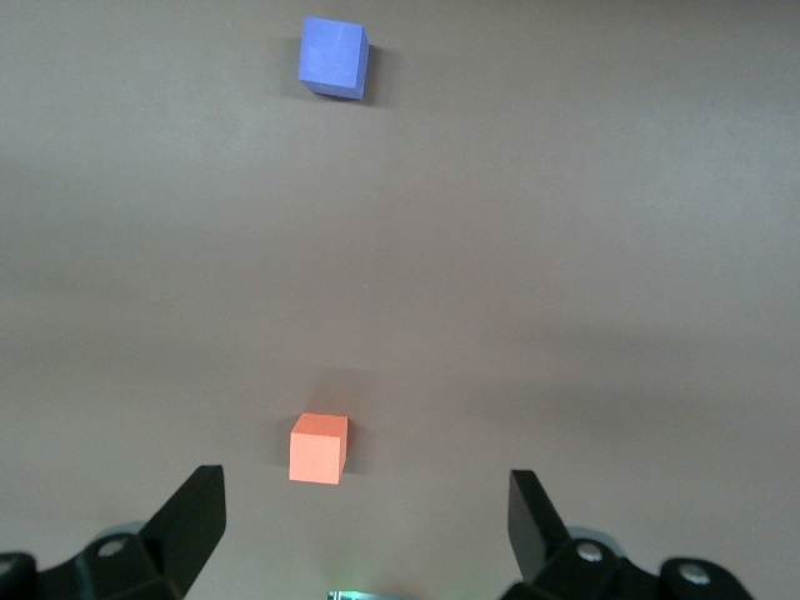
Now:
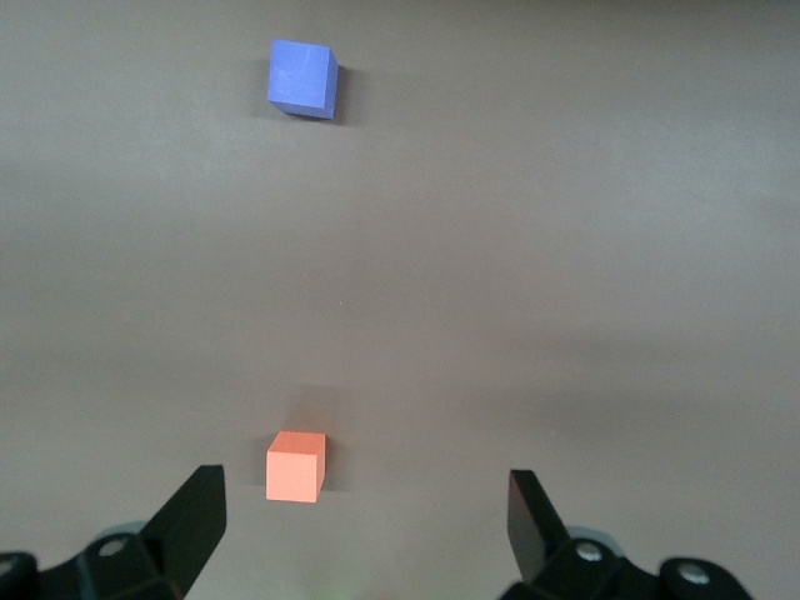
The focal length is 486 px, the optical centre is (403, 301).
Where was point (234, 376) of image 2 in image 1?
[258, 358]
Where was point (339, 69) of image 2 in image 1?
[370, 48]
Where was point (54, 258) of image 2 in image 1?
[83, 236]
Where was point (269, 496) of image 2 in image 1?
[292, 477]
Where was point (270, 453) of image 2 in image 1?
[294, 434]
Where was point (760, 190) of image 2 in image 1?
out of view
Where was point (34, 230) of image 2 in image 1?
[63, 208]
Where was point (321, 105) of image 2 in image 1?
[352, 85]
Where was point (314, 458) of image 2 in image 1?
[337, 440]
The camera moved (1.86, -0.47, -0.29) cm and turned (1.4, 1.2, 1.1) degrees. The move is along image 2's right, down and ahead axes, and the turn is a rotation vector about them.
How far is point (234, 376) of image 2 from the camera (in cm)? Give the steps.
In image 1: (258, 358)
Lens distortion: small
Without the rotation = (258, 358) rotated by (-1.4, -1.2, -1.1) degrees = (248, 373)
Parallax in x = 248 − 234 = 14 px
Pixels from centre = 248 − 403 = -155 px
Depth = (focal length × move right − pixels from centre × move ahead) / parallax = (486 × 1.86 − (-155) × (-0.29)) / 14 = (903.96 − 44.95) / 14 = 859.01 / 14 = 61.4 cm
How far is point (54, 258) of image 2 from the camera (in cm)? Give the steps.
In image 1: (83, 236)
Lens distortion: small
Without the rotation = (83, 236) rotated by (-1.4, -1.2, -1.1) degrees = (68, 254)
Parallax in x = 68 − 54 = 14 px
Pixels from centre = 68 − 403 = -335 px
Depth = (focal length × move right − pixels from centre × move ahead) / parallax = (486 × 1.86 − (-335) × (-0.29)) / 14 = (903.96 − 97.15) / 14 = 806.81 / 14 = 57.6 cm
